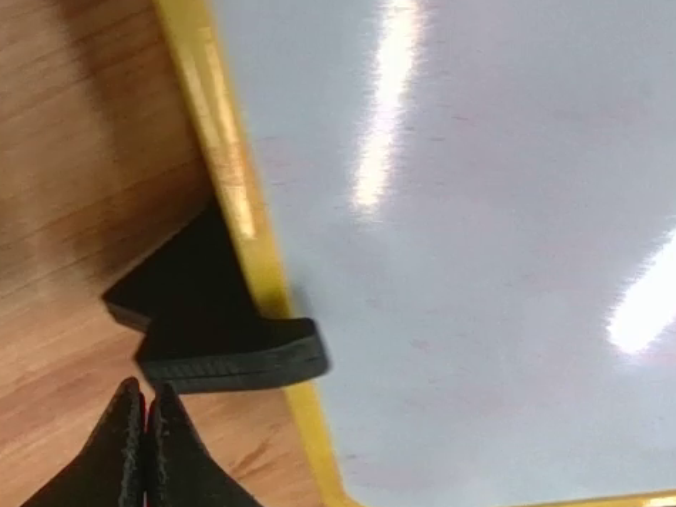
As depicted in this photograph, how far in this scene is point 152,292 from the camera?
0.527 feet

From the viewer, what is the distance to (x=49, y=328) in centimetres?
16.5

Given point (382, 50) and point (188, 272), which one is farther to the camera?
point (188, 272)

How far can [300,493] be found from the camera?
0.274m

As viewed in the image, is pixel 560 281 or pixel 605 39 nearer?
pixel 605 39

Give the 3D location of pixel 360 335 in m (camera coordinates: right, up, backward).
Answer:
(0.003, -0.014, -0.165)

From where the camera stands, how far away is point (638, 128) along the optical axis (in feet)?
0.442

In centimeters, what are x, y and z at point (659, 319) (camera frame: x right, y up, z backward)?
(5.3, -1.1, -17.1)

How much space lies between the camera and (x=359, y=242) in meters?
0.145

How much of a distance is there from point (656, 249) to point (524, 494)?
88mm

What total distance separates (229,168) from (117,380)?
7.5 centimetres

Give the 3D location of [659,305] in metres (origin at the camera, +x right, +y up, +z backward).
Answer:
(0.052, -0.009, -0.168)

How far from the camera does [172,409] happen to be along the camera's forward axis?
0.130 meters

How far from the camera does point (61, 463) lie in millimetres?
190

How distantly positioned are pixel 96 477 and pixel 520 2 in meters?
0.074

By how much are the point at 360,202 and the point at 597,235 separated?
3.8cm

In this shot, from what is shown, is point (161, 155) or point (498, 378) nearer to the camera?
point (161, 155)

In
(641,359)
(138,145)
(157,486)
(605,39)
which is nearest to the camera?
(157,486)

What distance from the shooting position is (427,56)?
0.392 ft

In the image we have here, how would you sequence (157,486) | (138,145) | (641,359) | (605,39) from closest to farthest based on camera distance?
(157,486), (605,39), (138,145), (641,359)

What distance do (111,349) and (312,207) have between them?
2.53 inches

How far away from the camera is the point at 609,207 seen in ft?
0.480

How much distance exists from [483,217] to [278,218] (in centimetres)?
3.0
